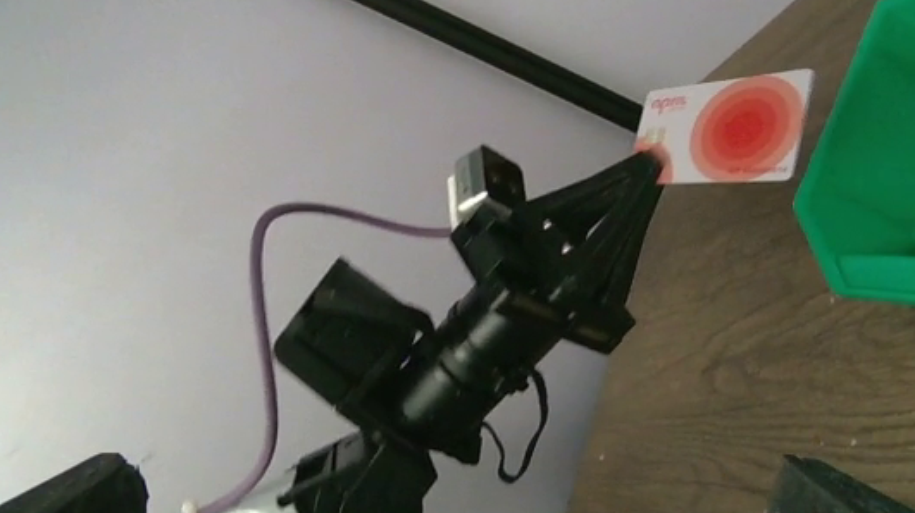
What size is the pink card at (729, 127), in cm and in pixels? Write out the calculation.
Actual size ≈ 7.8 cm
Edge pixels: (639, 130), (801, 125)
Size in pixels = √((801 − 639)² + (130 − 125)²) = 162 px
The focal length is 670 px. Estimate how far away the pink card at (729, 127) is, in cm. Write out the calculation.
Depth = focal length × actual size ÷ size in pixels = 670 × 7.8 ÷ 162 = 32.3 cm
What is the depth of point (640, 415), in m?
0.656
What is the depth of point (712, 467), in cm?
51.7
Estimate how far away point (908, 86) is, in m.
0.410
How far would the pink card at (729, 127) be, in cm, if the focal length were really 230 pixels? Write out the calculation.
Depth = focal length × actual size ÷ size in pixels = 230 × 7.8 ÷ 162 = 11.1 cm
